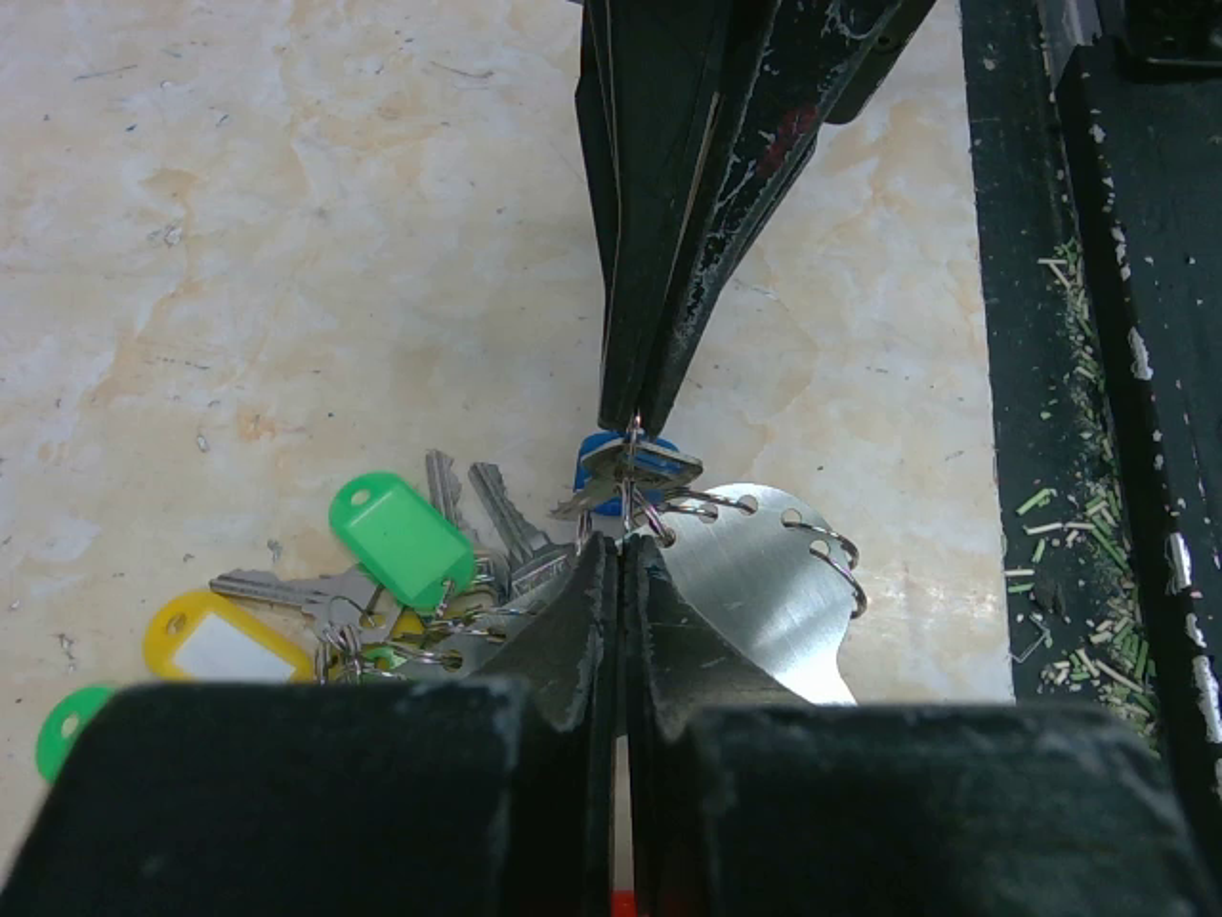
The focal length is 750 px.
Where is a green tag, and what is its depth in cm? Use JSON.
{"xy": [403, 541], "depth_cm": 18.7}
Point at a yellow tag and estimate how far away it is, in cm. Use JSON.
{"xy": [201, 648], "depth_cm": 17.7}
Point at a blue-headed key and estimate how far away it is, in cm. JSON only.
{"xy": [631, 465], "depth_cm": 14.9}
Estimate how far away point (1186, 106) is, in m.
0.259
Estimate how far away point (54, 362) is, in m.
0.226
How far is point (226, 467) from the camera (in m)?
0.207
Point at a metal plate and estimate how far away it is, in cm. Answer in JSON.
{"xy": [755, 583], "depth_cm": 15.0}
